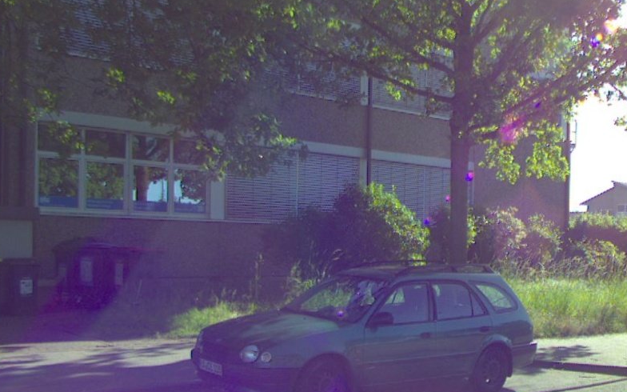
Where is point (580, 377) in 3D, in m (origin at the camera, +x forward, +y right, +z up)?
(10.05, 3.51, -2.28)

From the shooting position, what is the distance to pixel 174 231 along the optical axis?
70.4 feet

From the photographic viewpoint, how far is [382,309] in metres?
9.47

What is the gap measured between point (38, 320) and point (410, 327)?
7.92 meters

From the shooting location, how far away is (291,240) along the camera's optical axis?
20288mm

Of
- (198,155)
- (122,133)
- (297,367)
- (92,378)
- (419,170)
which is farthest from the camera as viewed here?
(419,170)

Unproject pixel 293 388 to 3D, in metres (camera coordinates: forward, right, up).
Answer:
(7.73, -0.19, -1.82)

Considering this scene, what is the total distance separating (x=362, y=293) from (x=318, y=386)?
2269 millimetres

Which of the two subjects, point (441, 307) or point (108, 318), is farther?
point (108, 318)

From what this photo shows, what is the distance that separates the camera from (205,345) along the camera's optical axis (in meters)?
8.11

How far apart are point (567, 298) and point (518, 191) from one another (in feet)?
47.4

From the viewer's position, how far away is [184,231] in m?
21.6

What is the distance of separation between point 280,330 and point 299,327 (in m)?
0.18

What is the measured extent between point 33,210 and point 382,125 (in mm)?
12826

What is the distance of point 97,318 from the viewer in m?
13.5

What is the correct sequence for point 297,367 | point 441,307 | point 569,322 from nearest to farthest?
point 297,367, point 441,307, point 569,322

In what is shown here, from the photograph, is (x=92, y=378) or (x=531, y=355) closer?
(x=92, y=378)

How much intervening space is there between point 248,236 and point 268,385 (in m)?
15.5

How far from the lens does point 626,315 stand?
16.1m

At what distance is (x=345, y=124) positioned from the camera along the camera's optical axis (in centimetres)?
2497

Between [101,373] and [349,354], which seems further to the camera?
[101,373]

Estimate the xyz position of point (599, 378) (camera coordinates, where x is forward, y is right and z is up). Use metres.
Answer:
(10.12, 3.79, -2.32)

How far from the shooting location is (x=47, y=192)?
1977cm
